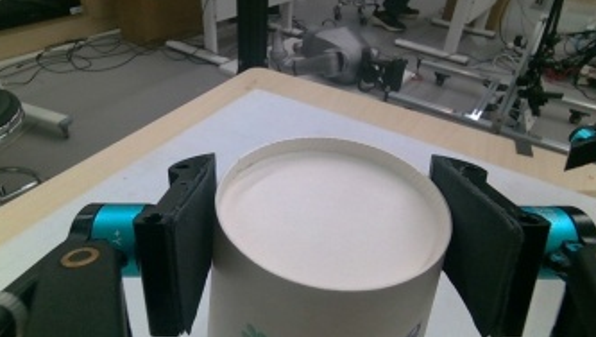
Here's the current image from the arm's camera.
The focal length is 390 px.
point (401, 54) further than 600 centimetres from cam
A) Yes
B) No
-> B
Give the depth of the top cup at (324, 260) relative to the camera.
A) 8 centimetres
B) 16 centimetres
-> A
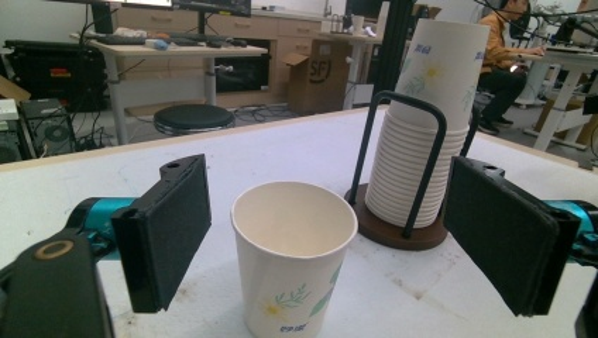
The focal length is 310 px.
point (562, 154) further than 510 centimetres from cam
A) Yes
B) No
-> B
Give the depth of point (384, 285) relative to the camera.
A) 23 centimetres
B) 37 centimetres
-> A
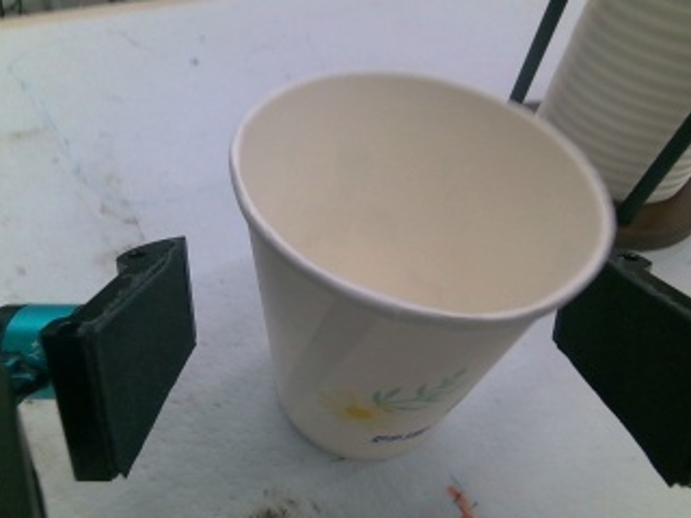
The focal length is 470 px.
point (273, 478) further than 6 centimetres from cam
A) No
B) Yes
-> B
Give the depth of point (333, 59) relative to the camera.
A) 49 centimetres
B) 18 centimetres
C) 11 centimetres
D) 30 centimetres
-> D
